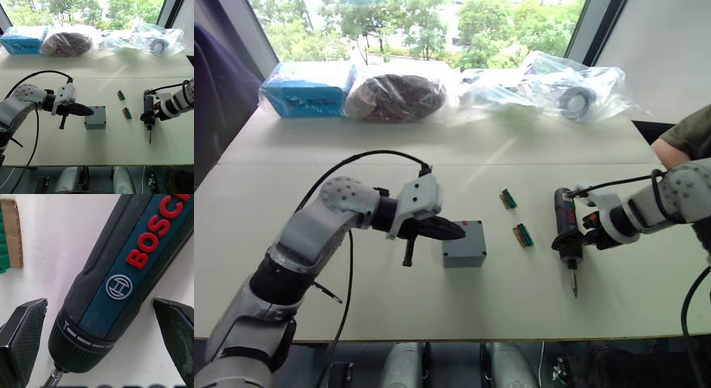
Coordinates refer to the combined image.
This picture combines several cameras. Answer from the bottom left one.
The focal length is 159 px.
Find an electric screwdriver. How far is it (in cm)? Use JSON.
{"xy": [129, 274], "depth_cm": 7.3}
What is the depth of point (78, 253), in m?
0.107
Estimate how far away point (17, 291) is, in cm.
13.4
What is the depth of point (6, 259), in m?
0.118
